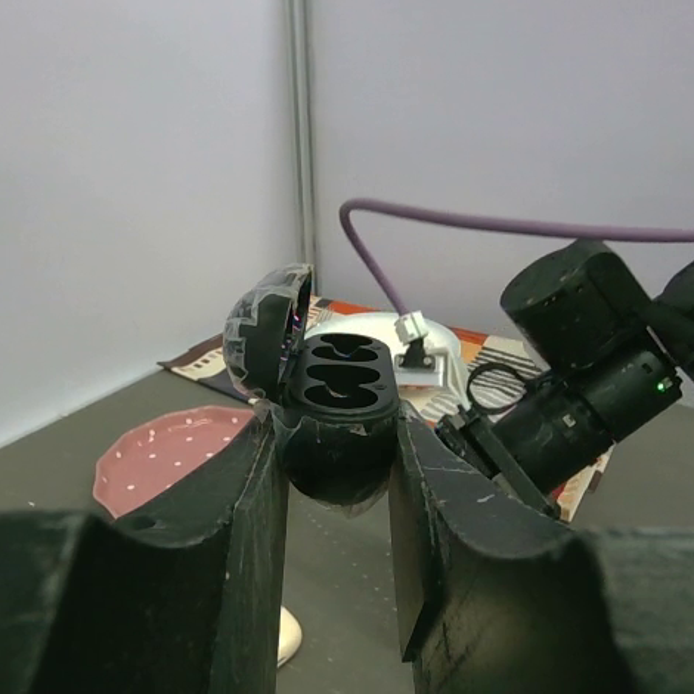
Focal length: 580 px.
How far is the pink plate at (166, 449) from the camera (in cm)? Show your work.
Physical span ≈ 17.1 cm
Opposite edges: (95, 495), (226, 408)
Span in the image = √((226 - 95)² + (495 - 408)²) = 157 px
Distance = focal length × physical span / span in the image = 580 × 17.1 / 157 = 63.2 cm
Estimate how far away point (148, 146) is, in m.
0.73
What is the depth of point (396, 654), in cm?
40.5
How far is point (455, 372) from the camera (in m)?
0.40
